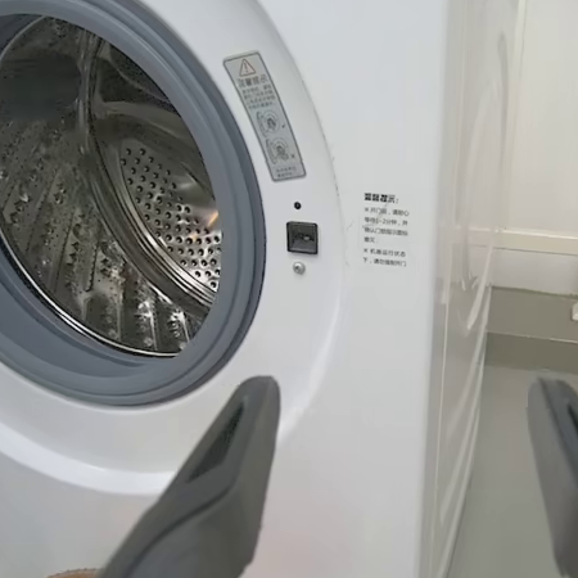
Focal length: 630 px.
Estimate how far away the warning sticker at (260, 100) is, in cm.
38.7
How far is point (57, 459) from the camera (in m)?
0.59
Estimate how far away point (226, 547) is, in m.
0.09
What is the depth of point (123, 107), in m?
0.82
